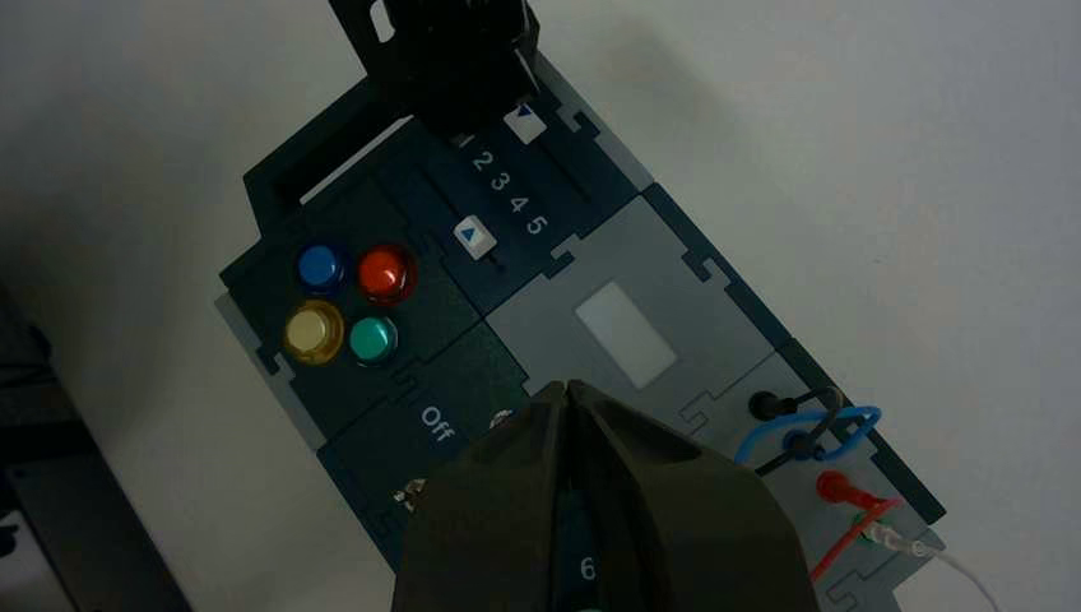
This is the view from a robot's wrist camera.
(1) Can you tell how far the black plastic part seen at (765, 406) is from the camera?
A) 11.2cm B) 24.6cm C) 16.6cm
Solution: B
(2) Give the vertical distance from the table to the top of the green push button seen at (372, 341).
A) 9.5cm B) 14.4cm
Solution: A
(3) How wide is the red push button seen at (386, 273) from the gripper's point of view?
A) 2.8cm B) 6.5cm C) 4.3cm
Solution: A
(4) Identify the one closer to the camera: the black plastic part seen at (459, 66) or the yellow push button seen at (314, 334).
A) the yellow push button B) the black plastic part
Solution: B
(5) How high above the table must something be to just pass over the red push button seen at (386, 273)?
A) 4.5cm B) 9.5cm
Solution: B
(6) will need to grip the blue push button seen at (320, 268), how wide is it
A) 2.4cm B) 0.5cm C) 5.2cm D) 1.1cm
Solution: A
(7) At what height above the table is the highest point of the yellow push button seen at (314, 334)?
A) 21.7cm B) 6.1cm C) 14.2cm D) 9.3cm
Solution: D
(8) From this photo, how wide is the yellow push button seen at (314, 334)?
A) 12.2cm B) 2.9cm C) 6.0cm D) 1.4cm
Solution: B
